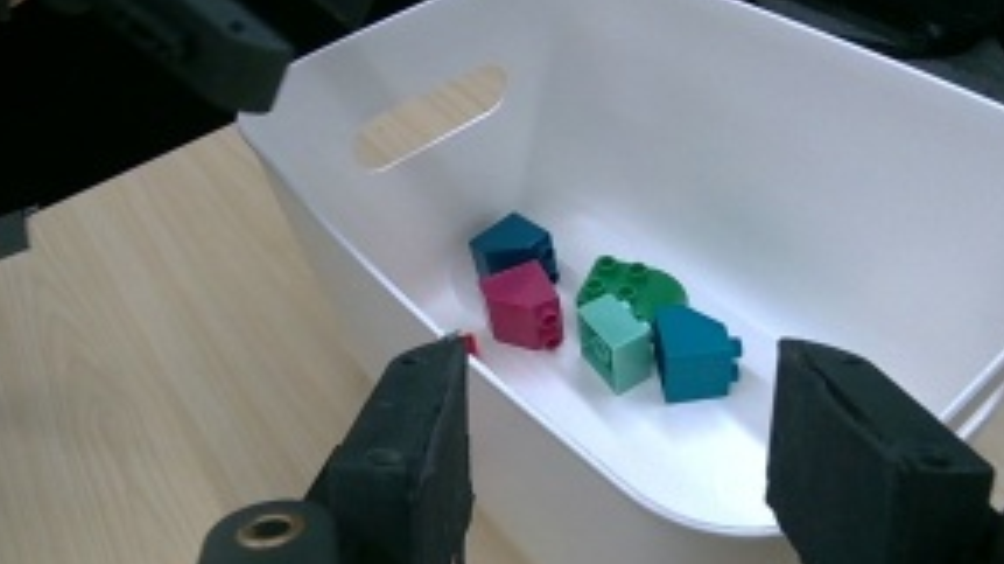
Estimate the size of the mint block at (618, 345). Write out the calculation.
Actual span ~ 4.4 cm
Endpoints: (596, 299), (638, 384)
Span in the image = sqrt((638 - 596)**2 + (384 - 299)**2) = 95 px
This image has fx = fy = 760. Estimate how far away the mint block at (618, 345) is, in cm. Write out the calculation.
Depth = focal length * actual span / span in the image = 760 * 4.4 / 95 = 35.2 cm
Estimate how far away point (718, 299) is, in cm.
38.1
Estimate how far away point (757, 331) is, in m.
0.368
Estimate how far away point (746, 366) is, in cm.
35.7
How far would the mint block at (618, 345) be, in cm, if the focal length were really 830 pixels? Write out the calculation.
Depth = focal length * actual span / span in the image = 830 * 4.4 / 95 = 38.4 cm
